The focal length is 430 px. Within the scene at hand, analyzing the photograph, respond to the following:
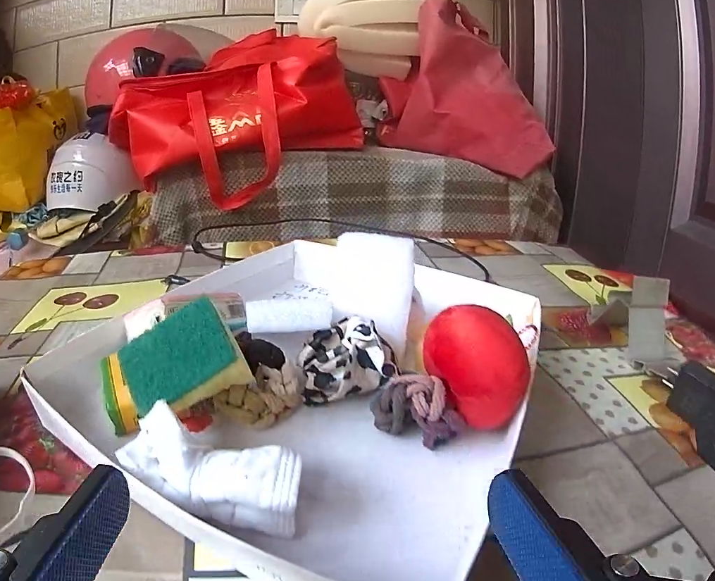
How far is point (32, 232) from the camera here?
625mm

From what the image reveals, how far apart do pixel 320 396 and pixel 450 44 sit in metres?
0.65

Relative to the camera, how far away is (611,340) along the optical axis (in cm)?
39.3

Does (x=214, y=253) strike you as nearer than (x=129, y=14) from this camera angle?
Yes

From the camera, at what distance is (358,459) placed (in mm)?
212

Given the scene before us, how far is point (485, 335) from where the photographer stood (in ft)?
0.68

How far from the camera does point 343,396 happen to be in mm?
242

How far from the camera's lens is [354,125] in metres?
0.71

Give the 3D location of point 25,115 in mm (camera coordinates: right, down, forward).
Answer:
(-605, -365, 599)

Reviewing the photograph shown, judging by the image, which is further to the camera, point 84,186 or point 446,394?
point 84,186

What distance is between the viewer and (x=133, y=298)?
15.87 inches

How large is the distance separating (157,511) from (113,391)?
0.08 m

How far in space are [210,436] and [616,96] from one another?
3.003 feet

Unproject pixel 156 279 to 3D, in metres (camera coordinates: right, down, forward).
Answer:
(-0.227, -0.018, 0.459)

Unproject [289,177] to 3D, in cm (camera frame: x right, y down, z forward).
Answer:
(-10.5, -18.4, 67.6)

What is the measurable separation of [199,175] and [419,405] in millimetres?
565

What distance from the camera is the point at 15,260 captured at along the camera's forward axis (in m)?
0.58

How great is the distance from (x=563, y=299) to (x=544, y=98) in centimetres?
54.7

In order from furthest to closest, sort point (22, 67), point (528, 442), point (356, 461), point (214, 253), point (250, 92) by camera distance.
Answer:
point (22, 67), point (250, 92), point (214, 253), point (528, 442), point (356, 461)

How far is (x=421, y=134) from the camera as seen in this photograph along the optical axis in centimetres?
72.1

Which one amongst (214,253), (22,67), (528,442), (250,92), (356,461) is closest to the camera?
(356,461)

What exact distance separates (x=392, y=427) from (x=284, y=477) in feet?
0.28

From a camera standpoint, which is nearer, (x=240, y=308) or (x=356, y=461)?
(x=356, y=461)
